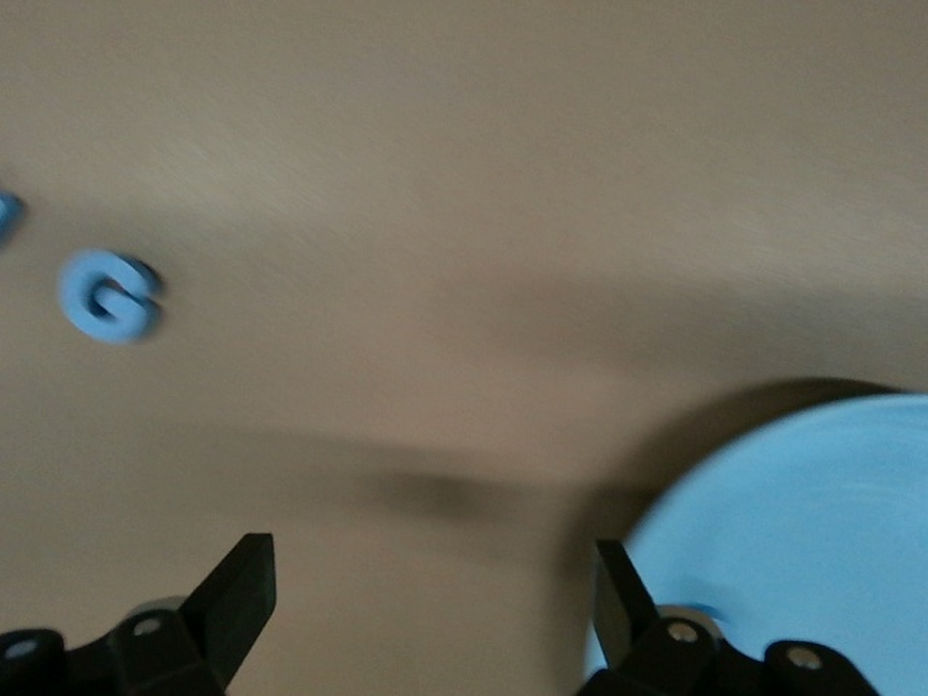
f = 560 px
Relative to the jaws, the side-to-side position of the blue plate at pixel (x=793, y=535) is 13.0 centimetres right.
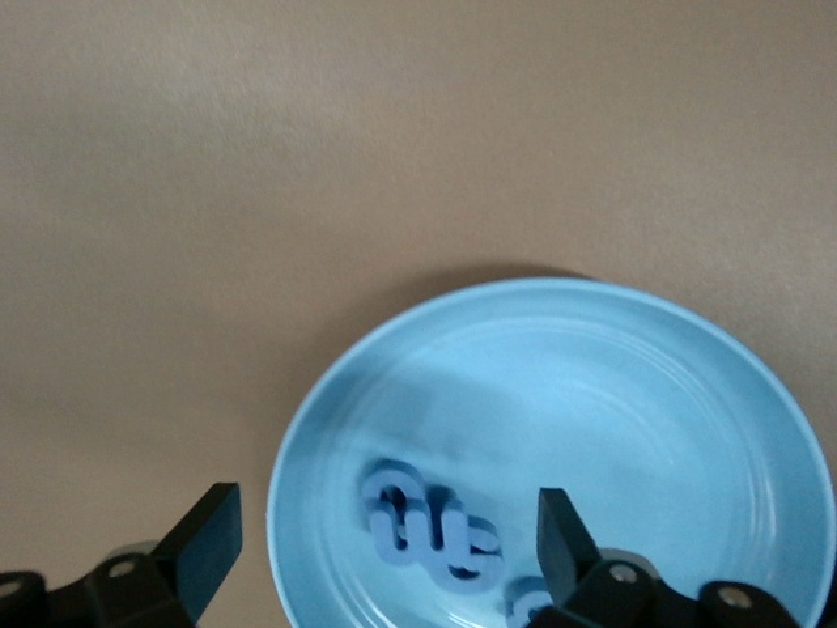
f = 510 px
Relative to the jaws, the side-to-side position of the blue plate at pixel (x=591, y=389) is 7.3 centimetres right.
